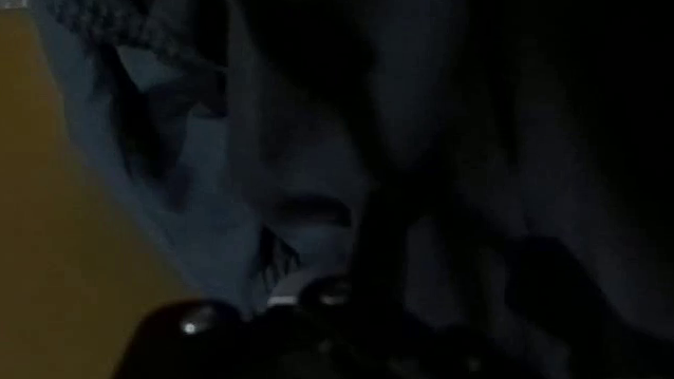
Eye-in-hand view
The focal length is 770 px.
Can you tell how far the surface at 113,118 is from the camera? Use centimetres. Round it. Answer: Approx. 35cm
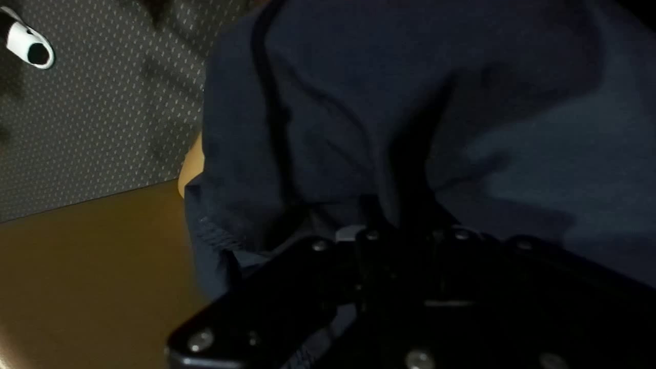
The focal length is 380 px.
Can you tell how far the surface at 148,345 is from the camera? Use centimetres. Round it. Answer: Approx. 32cm
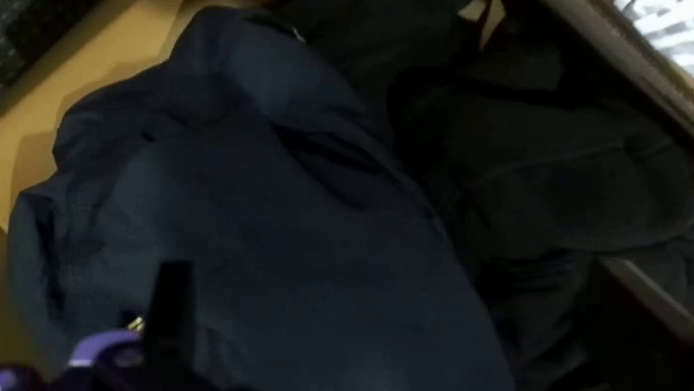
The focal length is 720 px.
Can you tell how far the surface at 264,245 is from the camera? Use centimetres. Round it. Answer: Approx. 44cm
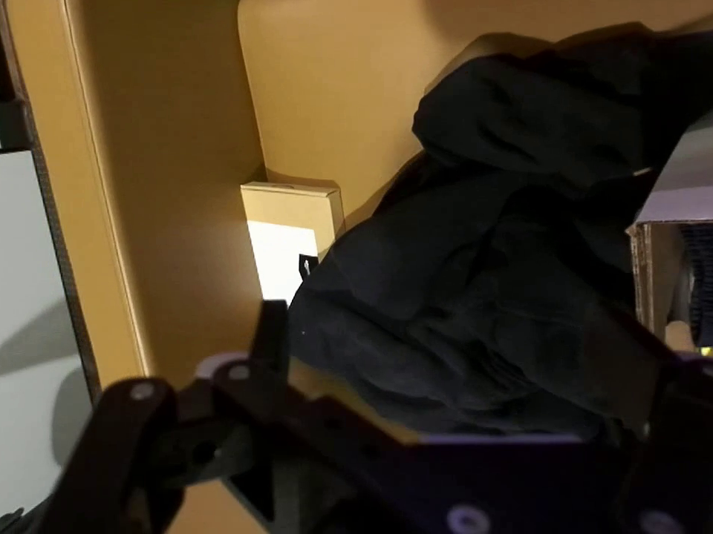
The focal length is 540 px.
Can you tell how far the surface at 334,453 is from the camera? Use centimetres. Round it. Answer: Approx. 8cm
